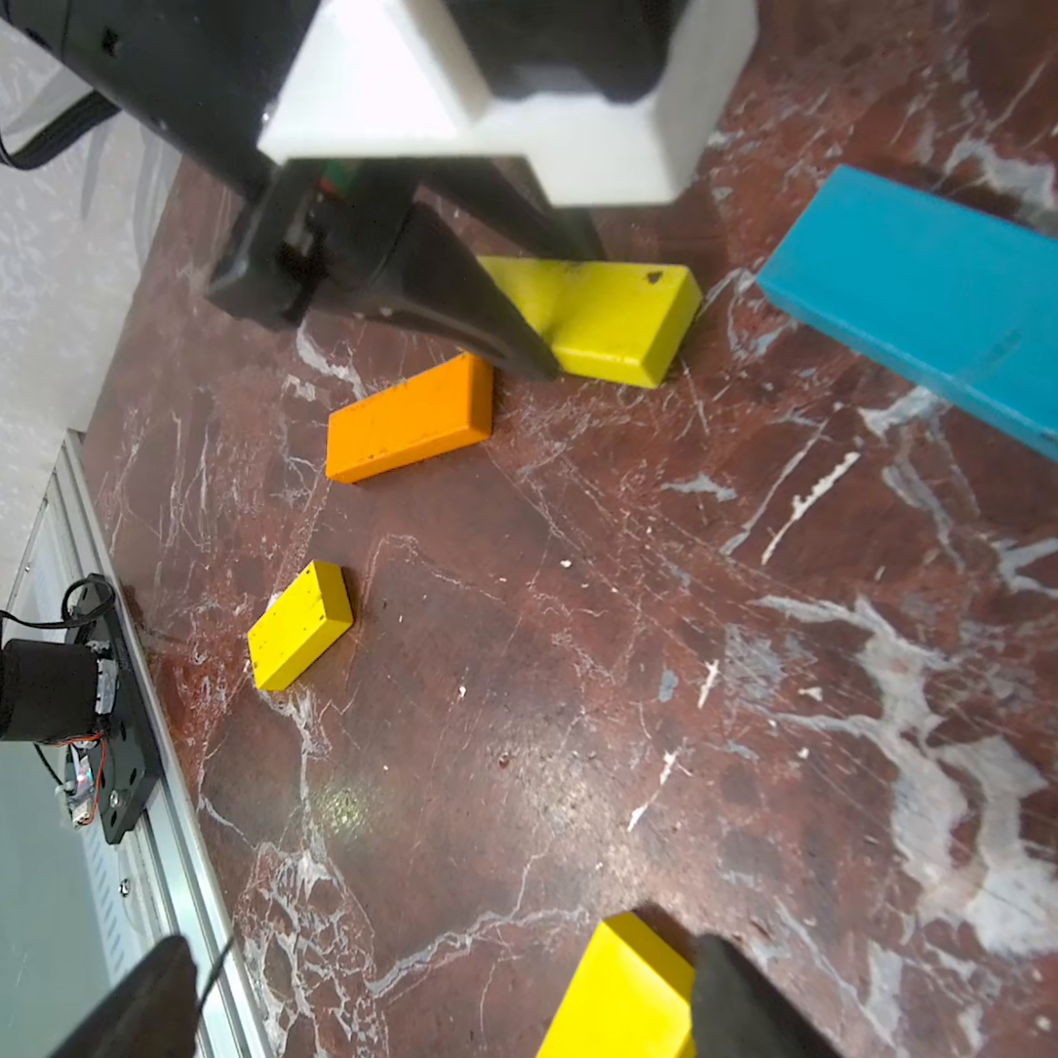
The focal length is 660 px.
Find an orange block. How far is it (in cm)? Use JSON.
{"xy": [430, 416], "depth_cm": 25.3}
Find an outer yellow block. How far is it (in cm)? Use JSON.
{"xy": [306, 619], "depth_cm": 29.0}
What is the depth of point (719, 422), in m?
0.185
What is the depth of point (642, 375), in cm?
19.0
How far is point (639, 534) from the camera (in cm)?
19.8
